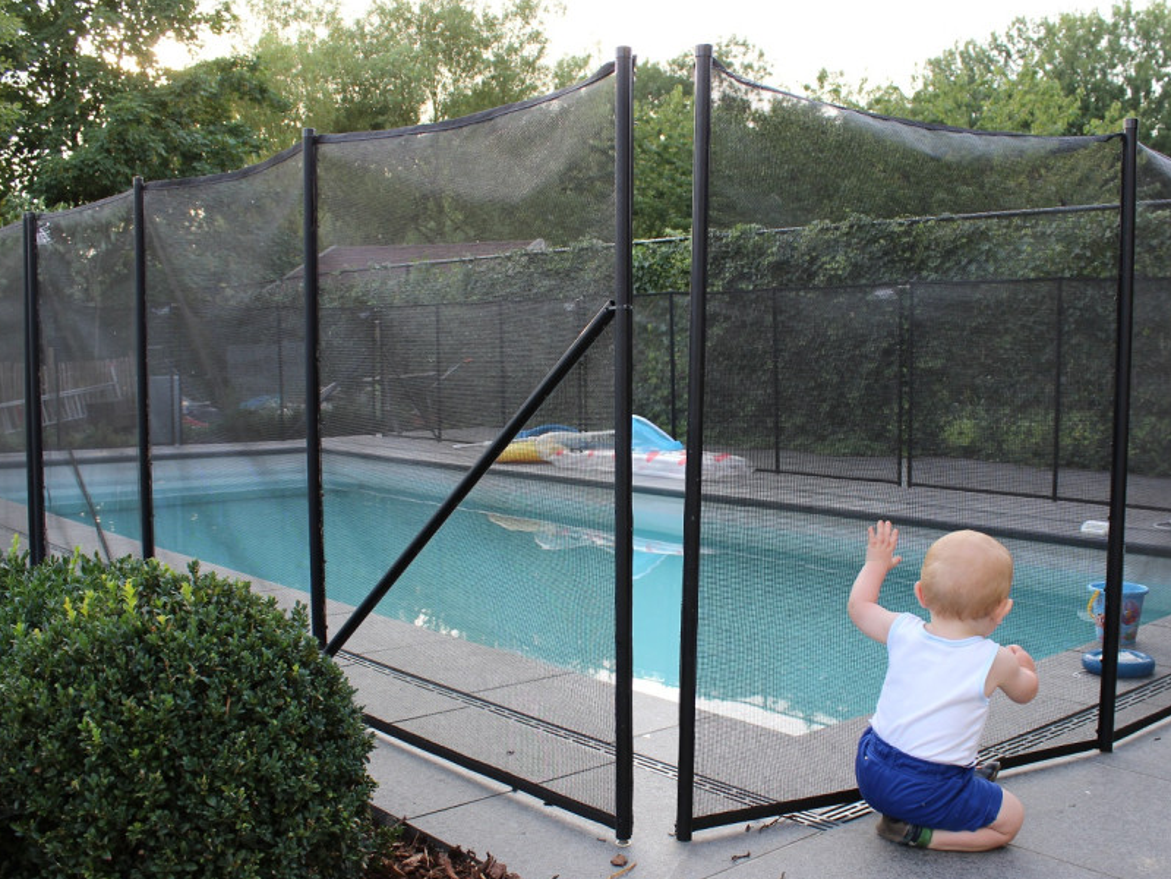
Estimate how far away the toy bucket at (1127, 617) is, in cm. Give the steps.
Edges: (1123, 581), (1123, 648)
Physical size ~ 29.1 cm
Apparent size = 648 - 581 = 67 px
Focal length ~ 1120 px
Distance from the camera = focal length * physical size / apparent size = 1120 * 29.1 / 67 = 486.4 cm
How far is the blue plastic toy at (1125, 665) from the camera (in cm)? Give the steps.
Edges: (1081, 663), (1155, 663)
Physical size ~ 32.0 cm
Apparent size = 1155 - 1081 = 74 px
Distance from the camera = focal length * physical size / apparent size = 1120 * 32.0 / 74 = 484.3 cm
